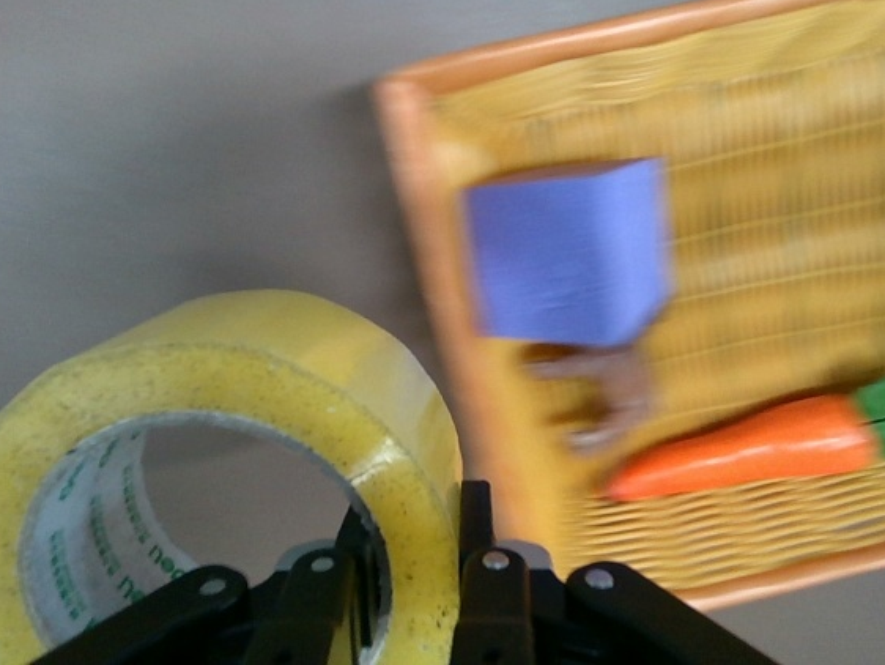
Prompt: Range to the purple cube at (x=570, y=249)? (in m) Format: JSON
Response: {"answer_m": 0.22}

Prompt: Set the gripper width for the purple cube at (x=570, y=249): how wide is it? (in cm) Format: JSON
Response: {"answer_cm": 9}

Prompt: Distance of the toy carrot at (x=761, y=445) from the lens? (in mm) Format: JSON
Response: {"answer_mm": 327}

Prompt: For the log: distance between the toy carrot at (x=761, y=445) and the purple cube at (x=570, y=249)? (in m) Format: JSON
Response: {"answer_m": 0.19}

